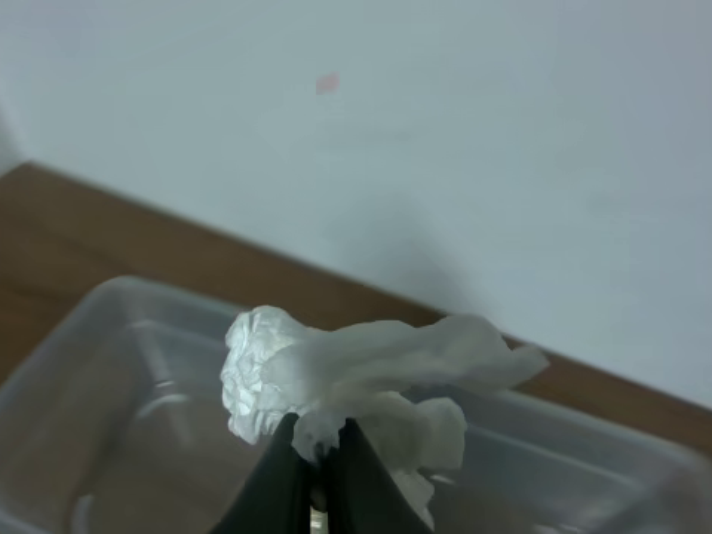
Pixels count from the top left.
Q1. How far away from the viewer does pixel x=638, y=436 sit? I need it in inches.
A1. About 9.2 in from the camera.

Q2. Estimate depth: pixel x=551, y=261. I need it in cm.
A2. Roughly 33.0 cm.

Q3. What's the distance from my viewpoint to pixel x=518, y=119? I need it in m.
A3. I'd say 0.280 m.

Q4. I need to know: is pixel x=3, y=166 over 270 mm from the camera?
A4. yes

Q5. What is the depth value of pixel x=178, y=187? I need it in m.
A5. It's 0.432 m away.

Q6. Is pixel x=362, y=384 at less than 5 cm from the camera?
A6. no

